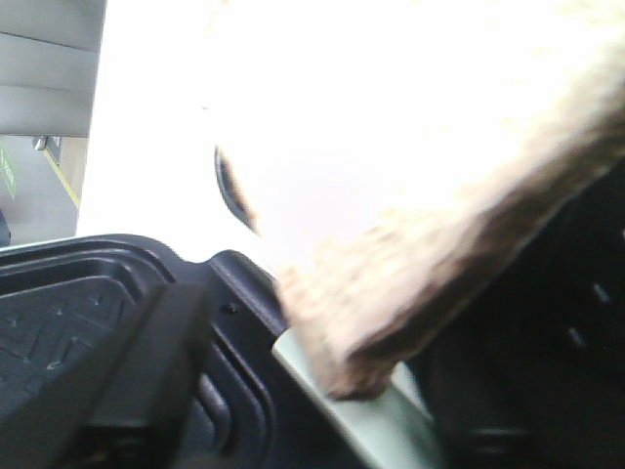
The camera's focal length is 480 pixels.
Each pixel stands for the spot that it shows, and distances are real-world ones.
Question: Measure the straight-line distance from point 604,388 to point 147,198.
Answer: 35.3 centimetres.

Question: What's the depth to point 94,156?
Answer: 46.8 centimetres.

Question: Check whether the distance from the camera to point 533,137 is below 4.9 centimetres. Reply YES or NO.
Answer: NO.

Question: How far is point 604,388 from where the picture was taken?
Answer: 8.3 centimetres.

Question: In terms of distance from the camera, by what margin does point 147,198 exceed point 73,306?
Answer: 21.5 centimetres.

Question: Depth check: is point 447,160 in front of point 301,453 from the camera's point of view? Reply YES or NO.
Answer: YES.

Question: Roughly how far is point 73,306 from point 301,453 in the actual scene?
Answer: 9.6 centimetres.

